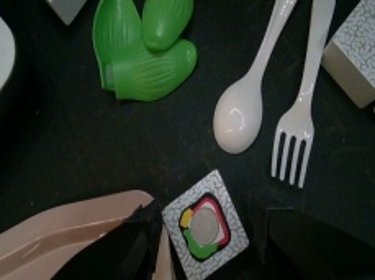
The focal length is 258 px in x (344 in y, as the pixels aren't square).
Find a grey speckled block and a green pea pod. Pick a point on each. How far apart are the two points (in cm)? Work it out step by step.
Grey speckled block: at (372, 49), depth ~ 14.1 cm
Green pea pod: at (146, 41), depth ~ 16.7 cm
Offset across the image ~ 13.0 cm
Depth offset = 16.7 - 14.1 = 2.6 cm
Distance = sqrt(offset across the image**2 + depth offset**2) = sqrt(13.0**2 + 2.6**2) = 13.3 cm
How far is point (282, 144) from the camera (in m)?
0.157
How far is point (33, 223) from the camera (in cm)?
16.0
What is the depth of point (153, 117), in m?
0.172
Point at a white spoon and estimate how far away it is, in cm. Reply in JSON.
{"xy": [252, 82], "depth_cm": 16.1}
